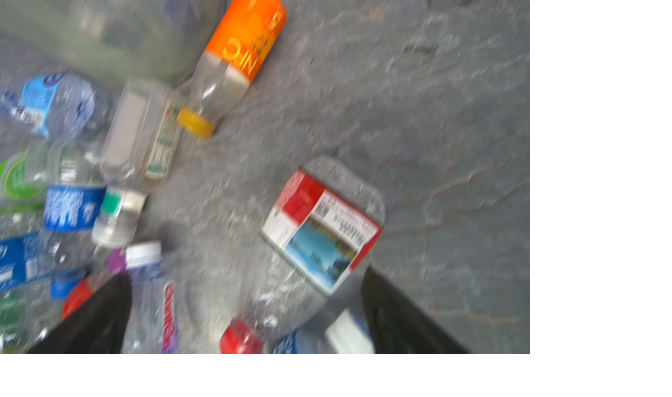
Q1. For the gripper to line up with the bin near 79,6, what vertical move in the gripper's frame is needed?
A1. up by 0.089 m

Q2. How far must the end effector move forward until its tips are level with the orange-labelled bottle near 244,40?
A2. ~0.196 m

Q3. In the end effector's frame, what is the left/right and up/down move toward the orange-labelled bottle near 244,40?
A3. right by 0.002 m; up by 0.062 m

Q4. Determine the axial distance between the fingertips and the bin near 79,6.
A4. ~0.157 m

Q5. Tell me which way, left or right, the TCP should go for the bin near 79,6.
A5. left

